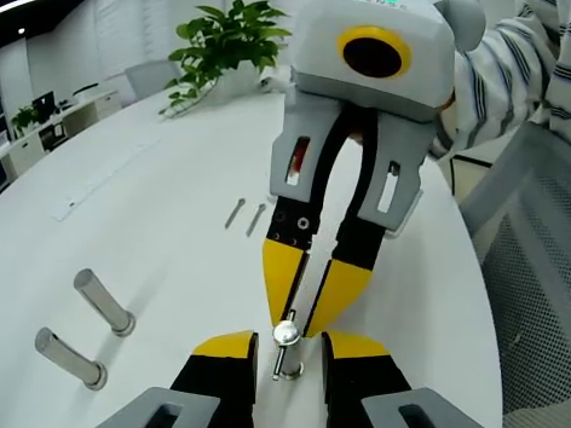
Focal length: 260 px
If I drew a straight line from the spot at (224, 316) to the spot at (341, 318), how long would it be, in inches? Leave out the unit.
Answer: 3.6
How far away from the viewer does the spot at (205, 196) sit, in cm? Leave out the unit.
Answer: 32.3
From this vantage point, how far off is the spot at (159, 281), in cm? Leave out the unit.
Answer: 21.4
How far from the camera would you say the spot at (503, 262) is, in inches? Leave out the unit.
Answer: 8.5
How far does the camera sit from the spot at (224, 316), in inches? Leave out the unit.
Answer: 7.4
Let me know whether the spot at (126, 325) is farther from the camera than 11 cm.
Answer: yep
